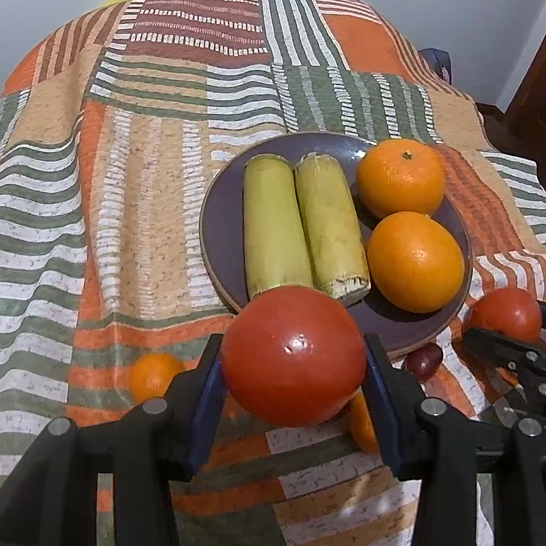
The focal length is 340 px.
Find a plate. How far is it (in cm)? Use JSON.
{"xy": [222, 238], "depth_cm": 20.9}
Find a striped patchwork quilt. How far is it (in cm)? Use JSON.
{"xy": [21, 244], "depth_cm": 18.9}
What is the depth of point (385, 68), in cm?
40.5
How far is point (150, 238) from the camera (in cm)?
21.4
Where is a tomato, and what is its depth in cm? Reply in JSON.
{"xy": [293, 354], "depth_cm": 8.9}
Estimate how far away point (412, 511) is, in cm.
12.4
